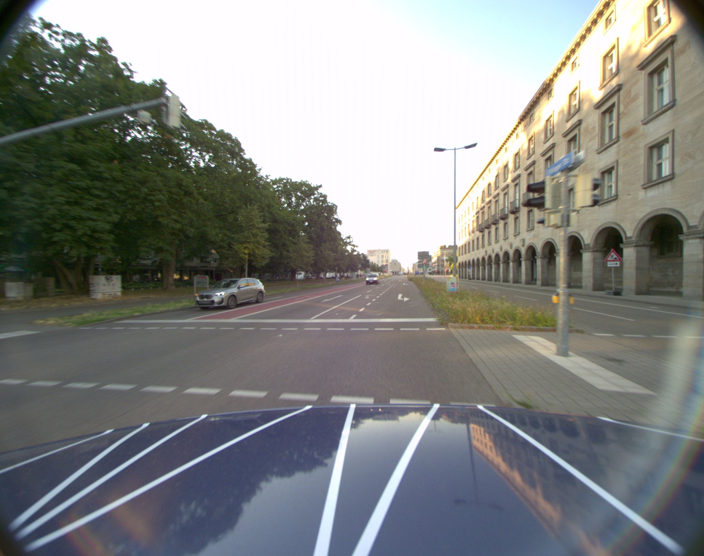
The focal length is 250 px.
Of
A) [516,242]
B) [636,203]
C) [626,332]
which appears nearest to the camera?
[626,332]

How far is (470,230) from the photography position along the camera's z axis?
5559 centimetres

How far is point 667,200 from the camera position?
13456mm

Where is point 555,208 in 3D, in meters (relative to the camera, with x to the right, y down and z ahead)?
(3.60, -1.28, 4.40)

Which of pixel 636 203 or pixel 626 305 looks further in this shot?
pixel 636 203

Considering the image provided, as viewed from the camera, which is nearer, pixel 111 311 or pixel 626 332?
pixel 626 332

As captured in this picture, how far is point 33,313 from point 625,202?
1347 inches

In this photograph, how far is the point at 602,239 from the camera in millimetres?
18593

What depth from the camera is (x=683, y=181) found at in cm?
1262

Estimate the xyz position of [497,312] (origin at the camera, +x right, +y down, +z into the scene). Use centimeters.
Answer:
(422, 92, 722)

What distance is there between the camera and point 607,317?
8.98 metres

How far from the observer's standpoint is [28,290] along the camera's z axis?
1433 centimetres

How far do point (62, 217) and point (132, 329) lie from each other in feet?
22.6

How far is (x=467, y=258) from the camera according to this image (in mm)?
58615

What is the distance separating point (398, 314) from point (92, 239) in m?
17.4

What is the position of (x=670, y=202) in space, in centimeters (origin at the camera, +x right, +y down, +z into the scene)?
(1708, -422, 1330)

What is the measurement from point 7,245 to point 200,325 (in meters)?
13.1

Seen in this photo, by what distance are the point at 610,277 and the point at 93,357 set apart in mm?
32857

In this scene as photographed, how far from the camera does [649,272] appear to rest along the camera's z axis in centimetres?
1816

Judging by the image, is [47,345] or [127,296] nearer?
[47,345]

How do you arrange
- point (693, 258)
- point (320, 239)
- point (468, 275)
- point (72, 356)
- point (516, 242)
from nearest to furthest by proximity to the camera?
point (72, 356) → point (693, 258) → point (516, 242) → point (320, 239) → point (468, 275)

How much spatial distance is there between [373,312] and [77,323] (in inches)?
475

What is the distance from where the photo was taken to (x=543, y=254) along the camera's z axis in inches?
1024
